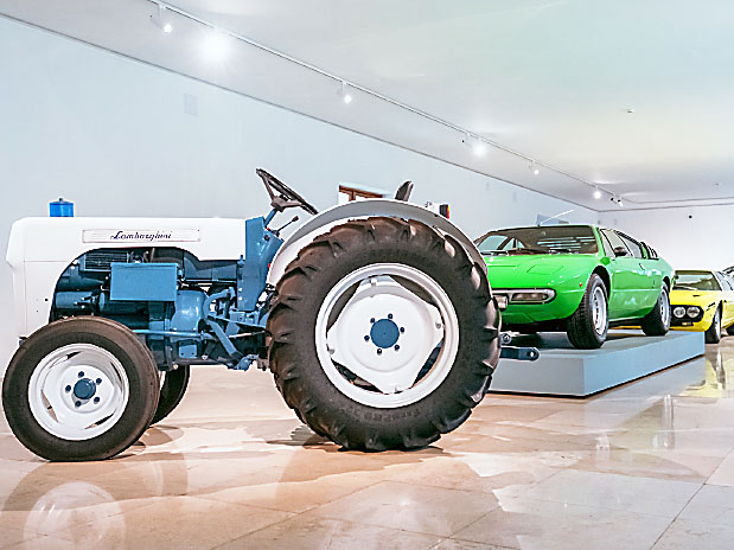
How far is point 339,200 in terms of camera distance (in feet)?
41.0

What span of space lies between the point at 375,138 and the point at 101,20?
6.39 meters

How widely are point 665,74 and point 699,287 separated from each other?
3.59 m

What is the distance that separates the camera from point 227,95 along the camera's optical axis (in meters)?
10.2

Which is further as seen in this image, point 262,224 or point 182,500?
point 262,224

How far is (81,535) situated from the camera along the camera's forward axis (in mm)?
2432

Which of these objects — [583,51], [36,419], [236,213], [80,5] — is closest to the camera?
[36,419]

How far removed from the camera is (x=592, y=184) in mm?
19483

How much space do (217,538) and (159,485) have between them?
0.77m

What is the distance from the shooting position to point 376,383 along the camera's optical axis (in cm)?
355

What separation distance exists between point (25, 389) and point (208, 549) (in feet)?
5.20

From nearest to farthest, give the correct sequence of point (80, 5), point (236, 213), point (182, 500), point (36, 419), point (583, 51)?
point (182, 500), point (36, 419), point (80, 5), point (583, 51), point (236, 213)

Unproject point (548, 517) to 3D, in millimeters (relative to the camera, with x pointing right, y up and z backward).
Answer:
(608, -812, -2495)

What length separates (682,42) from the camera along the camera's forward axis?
8350 mm

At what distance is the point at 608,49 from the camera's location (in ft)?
28.4

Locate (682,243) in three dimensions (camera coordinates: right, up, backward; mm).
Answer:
(10192, 1016, -23856)

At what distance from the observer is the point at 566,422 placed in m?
4.42

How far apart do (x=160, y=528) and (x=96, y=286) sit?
1.75m

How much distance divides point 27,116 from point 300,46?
9.76 feet

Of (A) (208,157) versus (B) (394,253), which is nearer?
(B) (394,253)

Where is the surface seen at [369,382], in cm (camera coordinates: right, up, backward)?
(1, -51, -355)

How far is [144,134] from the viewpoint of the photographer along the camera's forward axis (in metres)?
9.03

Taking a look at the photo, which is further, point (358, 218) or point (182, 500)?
point (358, 218)
